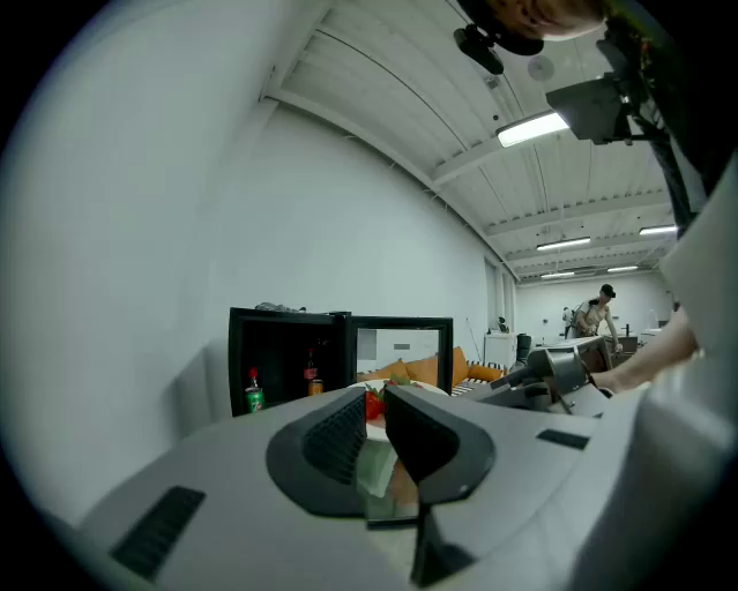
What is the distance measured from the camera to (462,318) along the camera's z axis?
88.43 inches

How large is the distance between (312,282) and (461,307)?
6.617 feet

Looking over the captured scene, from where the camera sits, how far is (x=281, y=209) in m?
1.02

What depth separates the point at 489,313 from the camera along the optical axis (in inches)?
119.83

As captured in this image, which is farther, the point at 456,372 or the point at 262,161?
the point at 456,372

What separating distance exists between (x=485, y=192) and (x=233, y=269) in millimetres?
3131

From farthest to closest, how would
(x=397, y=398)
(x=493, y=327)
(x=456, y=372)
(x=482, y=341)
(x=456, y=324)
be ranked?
(x=493, y=327) > (x=482, y=341) > (x=456, y=324) > (x=456, y=372) > (x=397, y=398)

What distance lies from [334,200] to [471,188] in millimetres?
2103

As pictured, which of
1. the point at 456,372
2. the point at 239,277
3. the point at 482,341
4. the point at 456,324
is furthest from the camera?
the point at 482,341

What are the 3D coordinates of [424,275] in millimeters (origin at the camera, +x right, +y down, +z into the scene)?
(596, -218, 1819)

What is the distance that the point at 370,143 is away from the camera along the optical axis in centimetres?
147.0

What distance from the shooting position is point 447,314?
79.31 inches

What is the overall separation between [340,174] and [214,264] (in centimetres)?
119.6

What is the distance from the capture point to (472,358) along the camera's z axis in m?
2.36

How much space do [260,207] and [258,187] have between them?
6.08 inches

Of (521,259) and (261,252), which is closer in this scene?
(261,252)

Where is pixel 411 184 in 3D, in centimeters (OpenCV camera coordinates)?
(53.0, -138.7, 192.1)

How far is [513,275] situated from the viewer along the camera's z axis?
389.7 centimetres

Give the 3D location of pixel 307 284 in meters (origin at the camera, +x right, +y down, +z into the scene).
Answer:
(-0.395, -0.071, 1.088)

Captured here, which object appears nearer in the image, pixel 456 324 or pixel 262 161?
pixel 262 161

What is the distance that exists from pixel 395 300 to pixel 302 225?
0.97m

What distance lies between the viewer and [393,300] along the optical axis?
4.965ft

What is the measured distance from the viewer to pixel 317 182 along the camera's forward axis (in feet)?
3.90
